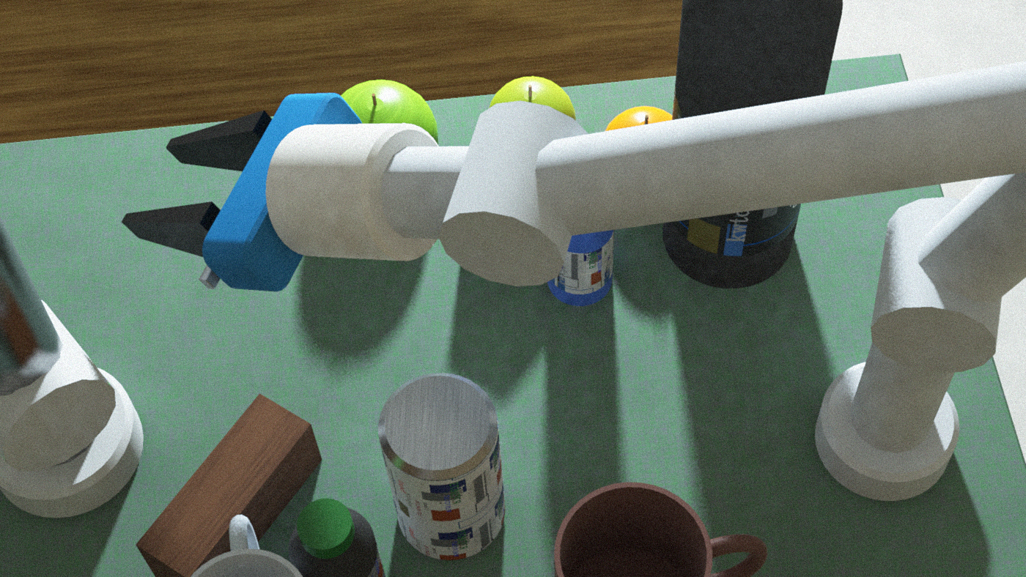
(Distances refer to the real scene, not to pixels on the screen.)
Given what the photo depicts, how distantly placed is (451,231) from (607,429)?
0.268m

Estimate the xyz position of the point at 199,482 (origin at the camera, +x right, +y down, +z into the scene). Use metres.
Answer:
(-0.185, 0.114, 0.920)

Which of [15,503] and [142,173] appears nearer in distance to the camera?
[15,503]

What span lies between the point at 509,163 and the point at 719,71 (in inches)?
6.61

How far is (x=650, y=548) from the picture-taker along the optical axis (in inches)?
36.68

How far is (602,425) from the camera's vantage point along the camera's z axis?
3.238 ft

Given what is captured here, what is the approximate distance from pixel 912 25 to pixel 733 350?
131.7cm

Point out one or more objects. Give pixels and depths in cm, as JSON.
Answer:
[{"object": "mug", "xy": [645, 537], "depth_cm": 92.1}]

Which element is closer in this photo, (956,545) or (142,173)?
(956,545)

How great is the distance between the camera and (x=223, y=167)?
941 millimetres

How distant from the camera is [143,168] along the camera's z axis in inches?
43.54

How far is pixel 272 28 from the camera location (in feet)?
4.760

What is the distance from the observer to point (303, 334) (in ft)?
3.377

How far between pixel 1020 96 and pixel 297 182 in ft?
1.201

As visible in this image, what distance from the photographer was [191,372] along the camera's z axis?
1.017 metres

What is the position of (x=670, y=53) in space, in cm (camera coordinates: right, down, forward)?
(15.6, -23.2, 153.9)

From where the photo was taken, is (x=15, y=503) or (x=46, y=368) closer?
(x=46, y=368)

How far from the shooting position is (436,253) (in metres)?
1.060
